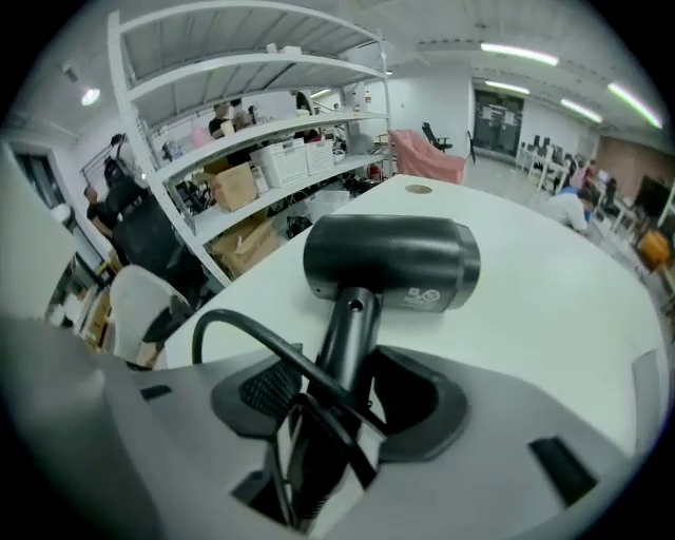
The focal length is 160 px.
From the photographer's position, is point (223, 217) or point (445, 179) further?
point (445, 179)

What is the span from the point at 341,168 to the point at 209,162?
36.16 inches

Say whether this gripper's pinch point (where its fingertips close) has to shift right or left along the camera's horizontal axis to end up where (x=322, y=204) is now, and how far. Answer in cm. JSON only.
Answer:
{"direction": "left", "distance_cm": 10.8}

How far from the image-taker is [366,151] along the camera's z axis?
143.8 centimetres

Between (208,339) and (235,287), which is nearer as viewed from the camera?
(208,339)

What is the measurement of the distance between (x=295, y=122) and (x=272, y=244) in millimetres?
819

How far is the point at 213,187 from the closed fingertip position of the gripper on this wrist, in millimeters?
997

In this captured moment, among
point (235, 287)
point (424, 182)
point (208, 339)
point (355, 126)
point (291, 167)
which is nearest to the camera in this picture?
point (208, 339)

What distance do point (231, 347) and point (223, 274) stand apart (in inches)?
34.87

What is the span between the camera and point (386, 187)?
0.29 meters

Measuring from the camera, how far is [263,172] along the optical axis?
34.07 inches

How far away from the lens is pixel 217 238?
0.85m

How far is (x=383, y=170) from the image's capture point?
5.981ft

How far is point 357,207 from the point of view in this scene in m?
0.25

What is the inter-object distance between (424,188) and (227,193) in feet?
2.80

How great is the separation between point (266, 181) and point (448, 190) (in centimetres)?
99.9

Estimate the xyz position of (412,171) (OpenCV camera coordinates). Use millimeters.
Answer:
(697, -873, 1227)

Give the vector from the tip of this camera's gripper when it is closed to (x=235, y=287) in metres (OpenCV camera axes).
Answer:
(-0.112, -0.029, 0.062)

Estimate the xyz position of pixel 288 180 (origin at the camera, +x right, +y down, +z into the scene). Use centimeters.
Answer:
(-29.4, -53.4, 88.3)

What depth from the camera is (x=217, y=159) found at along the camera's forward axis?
73.3 centimetres

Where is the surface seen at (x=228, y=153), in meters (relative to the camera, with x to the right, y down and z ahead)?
(-0.678, -0.718, 0.752)

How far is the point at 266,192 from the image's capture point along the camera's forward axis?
86.5 centimetres

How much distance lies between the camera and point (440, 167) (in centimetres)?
105.2

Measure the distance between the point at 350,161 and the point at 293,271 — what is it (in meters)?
1.42

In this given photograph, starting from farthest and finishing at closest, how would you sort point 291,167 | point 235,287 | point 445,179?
point 445,179 > point 291,167 > point 235,287

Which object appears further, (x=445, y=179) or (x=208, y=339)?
(x=445, y=179)
